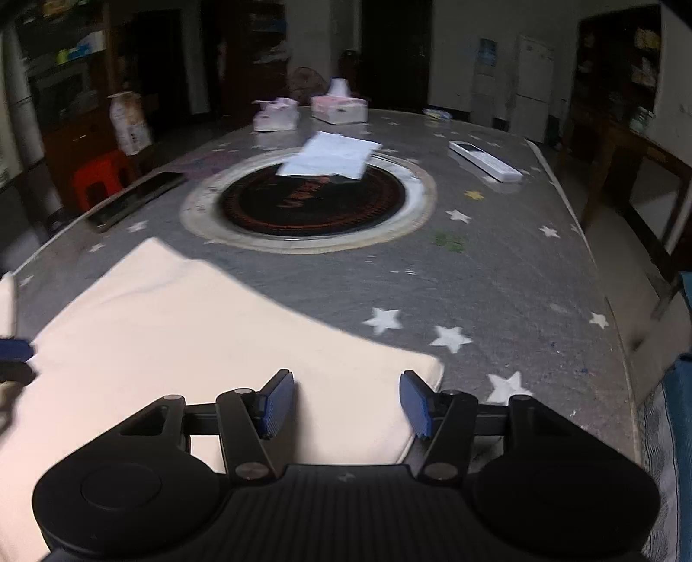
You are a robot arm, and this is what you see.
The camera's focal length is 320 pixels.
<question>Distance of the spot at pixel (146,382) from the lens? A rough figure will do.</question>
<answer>Looks like 16cm.</answer>
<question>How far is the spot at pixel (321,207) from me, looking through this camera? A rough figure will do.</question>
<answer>33cm from the camera.</answer>
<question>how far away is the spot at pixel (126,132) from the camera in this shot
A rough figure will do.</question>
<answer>147cm or so.</answer>
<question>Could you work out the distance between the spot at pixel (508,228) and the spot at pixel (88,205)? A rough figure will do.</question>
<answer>Around 203cm, point to point.</answer>
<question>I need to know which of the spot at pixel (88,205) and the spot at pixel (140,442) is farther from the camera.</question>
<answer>The spot at pixel (88,205), it's more distant.</answer>
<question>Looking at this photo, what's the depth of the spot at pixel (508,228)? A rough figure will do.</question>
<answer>Close to 30cm.</answer>
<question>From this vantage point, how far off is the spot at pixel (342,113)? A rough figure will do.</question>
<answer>Its depth is about 60cm.</answer>
